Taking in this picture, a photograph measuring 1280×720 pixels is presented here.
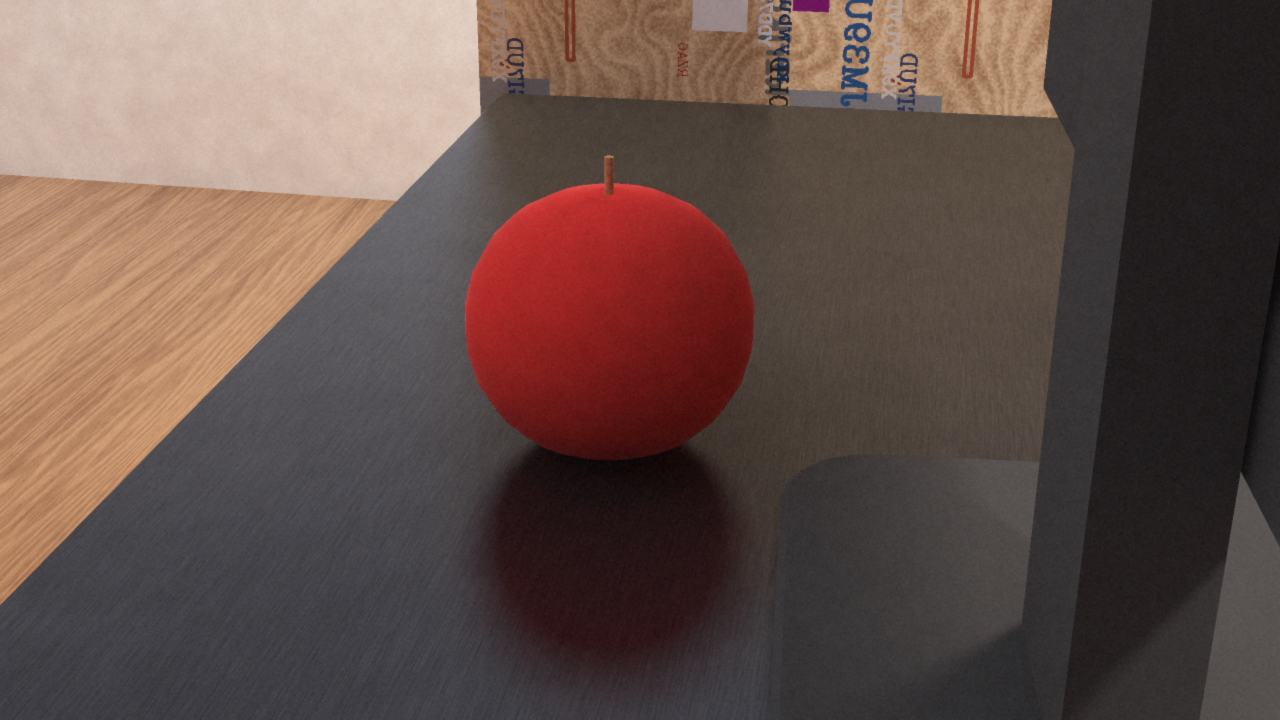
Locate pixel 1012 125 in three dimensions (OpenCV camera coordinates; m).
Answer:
(0.179, -0.112, 0.786)

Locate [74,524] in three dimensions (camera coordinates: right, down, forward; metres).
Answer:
(-0.743, 0.216, 2.155)

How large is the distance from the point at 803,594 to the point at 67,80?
3.412 metres

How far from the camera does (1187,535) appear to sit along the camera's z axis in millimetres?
290

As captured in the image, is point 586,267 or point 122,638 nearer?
point 122,638

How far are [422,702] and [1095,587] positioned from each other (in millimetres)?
144

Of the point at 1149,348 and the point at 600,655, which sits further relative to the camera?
the point at 600,655

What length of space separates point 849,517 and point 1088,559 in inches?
4.59

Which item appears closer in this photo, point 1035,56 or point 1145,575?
point 1145,575

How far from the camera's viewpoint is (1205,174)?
0.264 m

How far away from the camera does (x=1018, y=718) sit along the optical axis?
330 millimetres

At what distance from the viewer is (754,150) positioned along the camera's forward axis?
2.444ft

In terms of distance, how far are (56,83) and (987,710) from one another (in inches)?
137.05

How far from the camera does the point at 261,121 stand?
134.98 inches

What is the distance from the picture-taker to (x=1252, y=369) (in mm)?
276

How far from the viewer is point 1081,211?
31.0cm

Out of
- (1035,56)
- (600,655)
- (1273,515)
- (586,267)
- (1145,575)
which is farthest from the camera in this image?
(1035,56)

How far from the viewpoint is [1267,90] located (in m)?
0.258

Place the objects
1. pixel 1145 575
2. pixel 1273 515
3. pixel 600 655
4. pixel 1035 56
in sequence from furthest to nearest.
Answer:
pixel 1035 56 > pixel 600 655 > pixel 1145 575 > pixel 1273 515

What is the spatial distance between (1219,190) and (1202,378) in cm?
3.3

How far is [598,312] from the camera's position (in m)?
0.414

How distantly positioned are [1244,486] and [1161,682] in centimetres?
13.7

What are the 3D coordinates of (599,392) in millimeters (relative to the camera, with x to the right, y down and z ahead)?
(-10, 8, 419)
